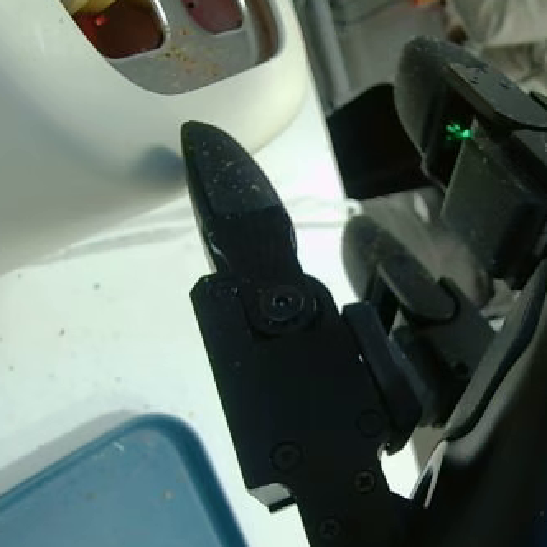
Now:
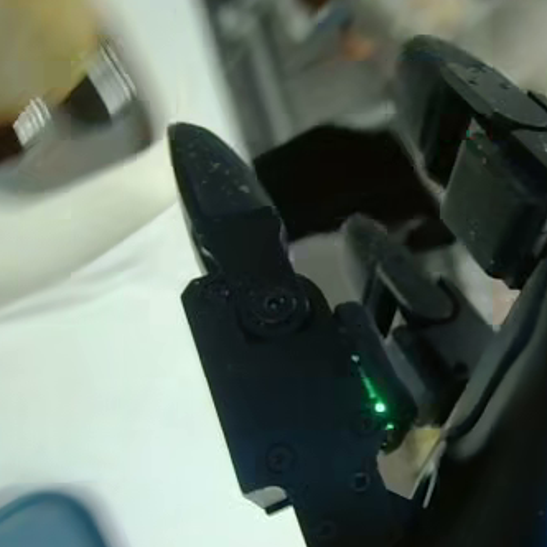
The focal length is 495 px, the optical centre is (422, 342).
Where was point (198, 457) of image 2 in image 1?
hidden
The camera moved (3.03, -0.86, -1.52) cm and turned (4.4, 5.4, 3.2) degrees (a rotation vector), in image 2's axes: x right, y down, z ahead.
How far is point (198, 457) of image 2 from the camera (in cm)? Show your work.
Same point in image 1: hidden, so can't triangulate
Depth by eye ≈ 37.7 cm
